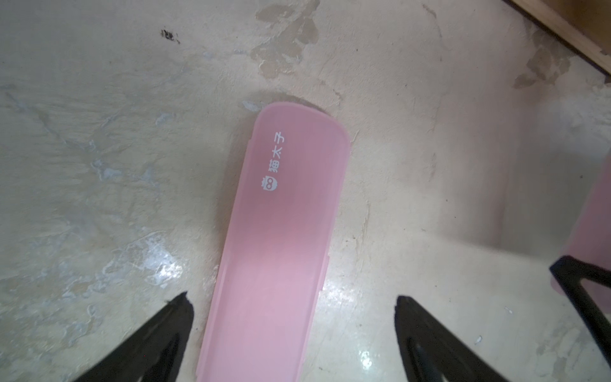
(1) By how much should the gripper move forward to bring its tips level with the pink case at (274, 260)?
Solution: 4.9 cm
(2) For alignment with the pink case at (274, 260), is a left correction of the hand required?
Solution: Yes
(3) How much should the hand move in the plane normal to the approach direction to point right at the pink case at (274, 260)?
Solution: Left by 1.6 cm, down by 2.3 cm
